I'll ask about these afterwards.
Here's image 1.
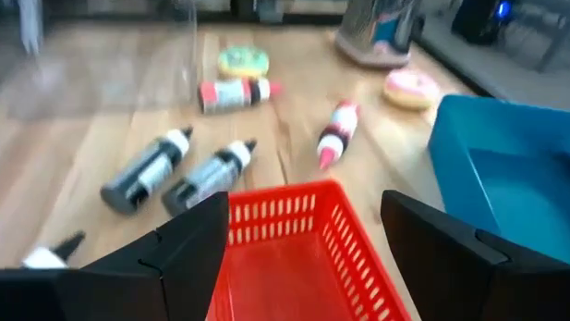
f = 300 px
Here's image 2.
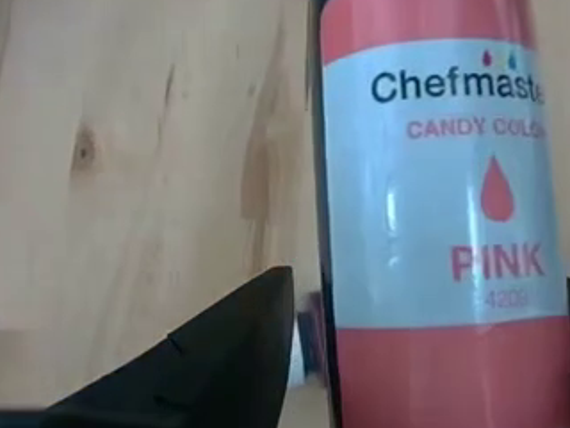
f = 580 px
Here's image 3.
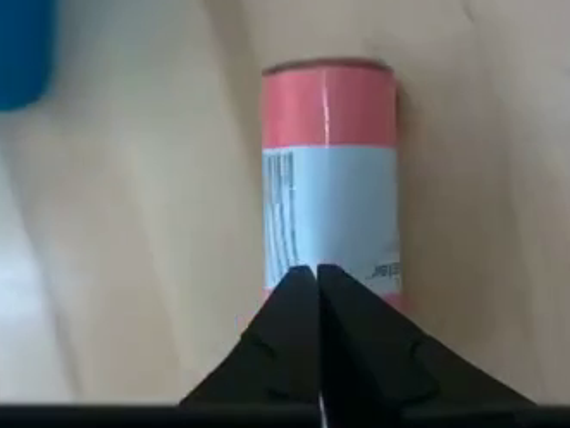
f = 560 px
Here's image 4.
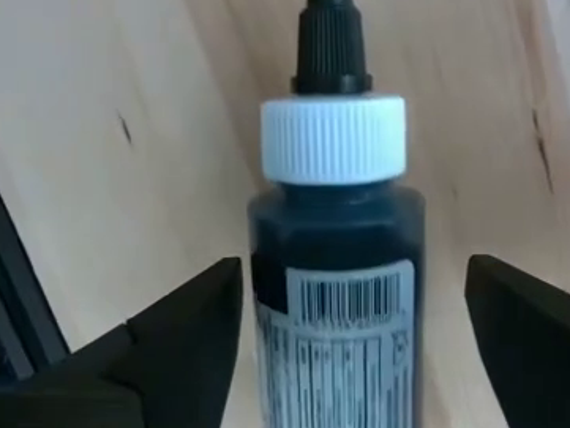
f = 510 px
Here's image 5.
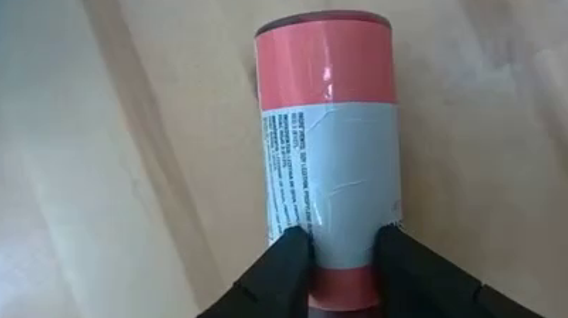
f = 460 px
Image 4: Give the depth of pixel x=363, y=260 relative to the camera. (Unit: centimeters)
8.7 centimeters
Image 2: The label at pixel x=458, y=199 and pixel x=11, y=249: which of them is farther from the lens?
pixel x=11, y=249
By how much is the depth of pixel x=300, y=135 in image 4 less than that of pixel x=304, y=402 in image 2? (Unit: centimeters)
12.3 centimeters
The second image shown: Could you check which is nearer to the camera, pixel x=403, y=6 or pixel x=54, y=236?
pixel x=403, y=6
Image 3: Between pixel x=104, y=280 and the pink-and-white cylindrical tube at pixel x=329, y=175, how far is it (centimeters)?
9.8 centimeters
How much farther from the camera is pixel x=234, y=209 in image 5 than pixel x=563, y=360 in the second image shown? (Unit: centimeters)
6.4 centimeters
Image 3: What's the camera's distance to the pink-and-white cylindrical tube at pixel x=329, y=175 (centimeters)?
12.4 centimeters
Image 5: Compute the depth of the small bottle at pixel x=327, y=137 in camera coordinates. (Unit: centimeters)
9.8 centimeters
